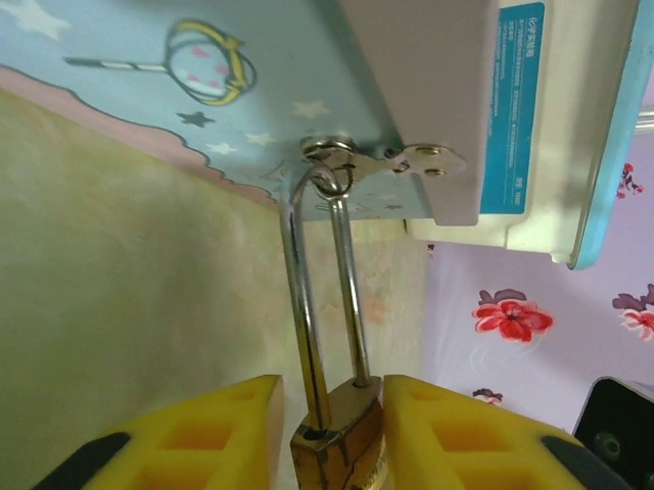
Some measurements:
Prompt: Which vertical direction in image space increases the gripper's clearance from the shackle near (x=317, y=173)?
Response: down

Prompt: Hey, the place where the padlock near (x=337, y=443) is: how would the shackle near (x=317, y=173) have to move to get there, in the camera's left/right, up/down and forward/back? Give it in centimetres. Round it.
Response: right by 0, down by 5 and back by 0

